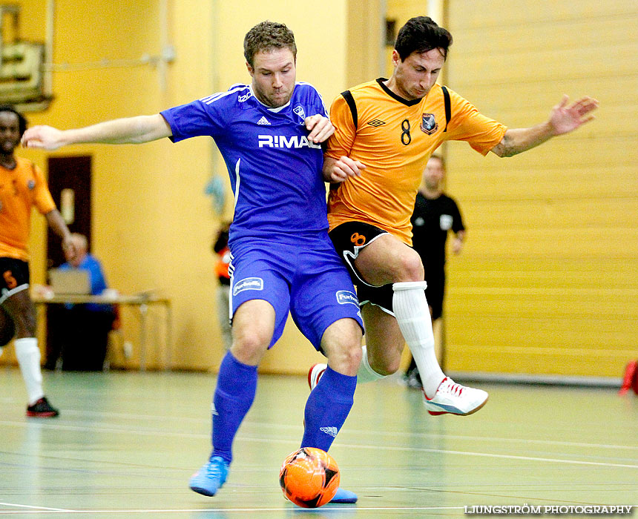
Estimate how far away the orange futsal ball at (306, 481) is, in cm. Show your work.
Edges: (309, 447), (309, 508)
Real size ≈ 23.9 cm
Apparent size = 508 - 447 = 61 px
Focal length ≈ 2140 px
Depth = focal length · real size / apparent size = 2140 · 23.9 / 61 = 838.5 cm
